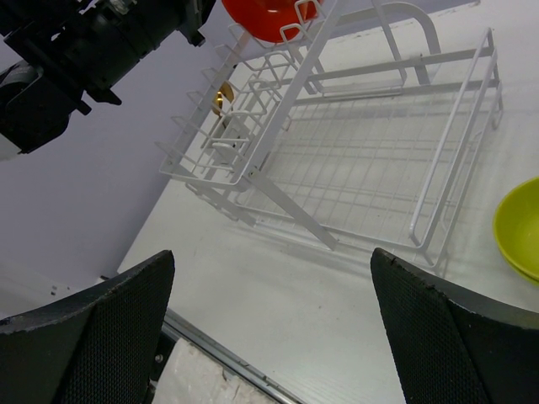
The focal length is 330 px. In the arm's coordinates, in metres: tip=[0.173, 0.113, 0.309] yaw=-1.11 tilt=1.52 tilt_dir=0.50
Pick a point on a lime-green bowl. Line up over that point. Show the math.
Lime-green bowl: pixel (517, 212)
Where the gripper would land: (442, 359)
Gap right in the image ≈ 0.116 m
Gap up in the image ≈ 0.114 m
Image right, in the arm's axes = (cos(yaw), sin(yaw)) = (cos(-1.11), sin(-1.11)) = (0.445, -0.896)
Image up, in the arm's axes = (-sin(yaw), cos(yaw)) = (0.896, 0.445)
Move = gap right × image right + gap up × image up = 0.116 × (0.445, -0.896) + 0.114 × (0.896, 0.445) = (0.154, -0.053) m
New position = tip + move = (0.173, 0.113) + (0.154, -0.053) = (0.327, 0.060) m
Distance to move = √(0.154² + (-0.053)²) = 0.163 m
Lined up before moving (within 0.02 m)? 0.163 ≥ 0.02, so no
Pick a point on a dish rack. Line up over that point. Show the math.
Dish rack: pixel (352, 159)
Where the gripper would land: (442, 359)
Gap right in the image ≈ -0.056 m
Gap up in the image ≈ 0.317 m
Image right, in the arm's axes = (cos(yaw), sin(yaw)) = (cos(-1.11), sin(-1.11)) = (0.445, -0.896)
Image up, in the arm's axes = (-sin(yaw), cos(yaw)) = (0.896, 0.445)
Move = gap right × image right + gap up × image up = -0.056 × (0.445, -0.896) + 0.317 × (0.896, 0.445) = (0.259, 0.191) m
New position = tip + move = (0.173, 0.113) + (0.259, 0.191) = (0.432, 0.304) m
Distance to move = √(0.259² + 0.191²) = 0.322 m
Lined up before moving (within 0.02 m)? 0.322 ≥ 0.02, so no
